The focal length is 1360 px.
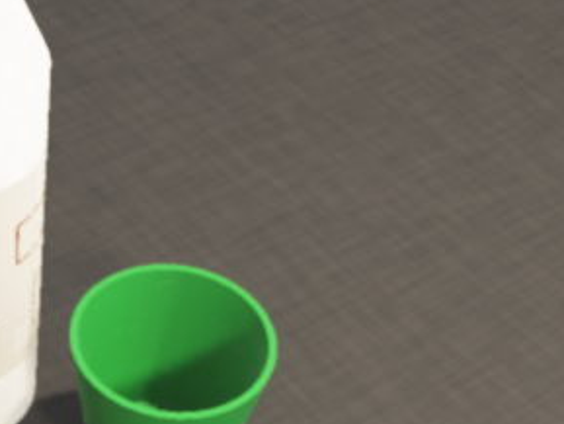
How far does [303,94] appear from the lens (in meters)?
0.833

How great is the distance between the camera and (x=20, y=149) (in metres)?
0.504

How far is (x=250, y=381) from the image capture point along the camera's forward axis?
1.922 ft

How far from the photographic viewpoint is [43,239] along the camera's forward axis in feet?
2.317

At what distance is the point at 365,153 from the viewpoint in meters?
0.800

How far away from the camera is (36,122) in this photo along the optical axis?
50.6 cm
